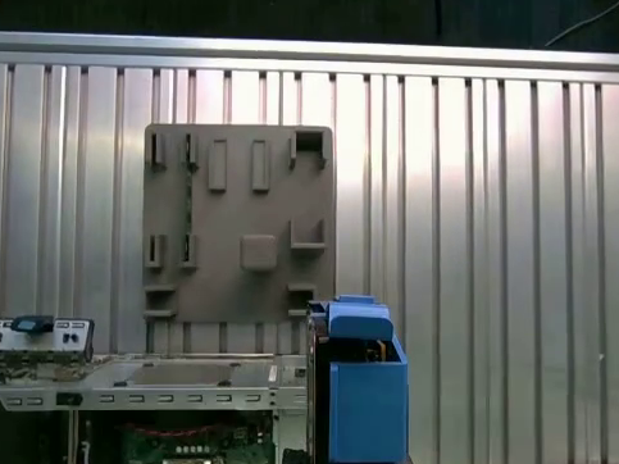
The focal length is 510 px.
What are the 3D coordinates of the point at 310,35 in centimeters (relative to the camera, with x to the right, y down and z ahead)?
(0.4, -54.2, 142.5)

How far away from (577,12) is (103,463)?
5.347 feet

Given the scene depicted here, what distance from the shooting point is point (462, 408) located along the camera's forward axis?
0.560 m

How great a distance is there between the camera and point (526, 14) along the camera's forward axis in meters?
1.459

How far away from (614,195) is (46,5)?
1.457 meters

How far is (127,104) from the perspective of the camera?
22.56 inches

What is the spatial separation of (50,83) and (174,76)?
0.137 metres

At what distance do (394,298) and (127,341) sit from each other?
29.7cm

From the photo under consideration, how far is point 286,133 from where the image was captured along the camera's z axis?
0.569 m

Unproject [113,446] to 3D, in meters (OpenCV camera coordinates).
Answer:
(-0.198, 0.217, 0.503)

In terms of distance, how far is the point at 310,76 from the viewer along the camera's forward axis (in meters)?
0.586

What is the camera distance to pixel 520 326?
1.871 ft

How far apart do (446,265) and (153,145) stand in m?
0.349

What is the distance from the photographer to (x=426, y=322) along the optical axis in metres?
0.566

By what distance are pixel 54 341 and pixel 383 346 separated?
1.226ft

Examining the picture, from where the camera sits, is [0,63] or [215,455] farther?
[0,63]

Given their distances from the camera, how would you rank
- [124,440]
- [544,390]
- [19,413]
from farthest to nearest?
[544,390], [124,440], [19,413]

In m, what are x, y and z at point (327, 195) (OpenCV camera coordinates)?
(0.020, -0.040, 0.567)

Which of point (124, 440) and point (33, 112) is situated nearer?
point (124, 440)

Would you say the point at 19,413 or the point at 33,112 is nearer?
the point at 19,413

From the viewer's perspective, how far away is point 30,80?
0.570 m

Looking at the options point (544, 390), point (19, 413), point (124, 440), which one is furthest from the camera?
point (544, 390)

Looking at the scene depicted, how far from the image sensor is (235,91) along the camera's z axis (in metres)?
0.579
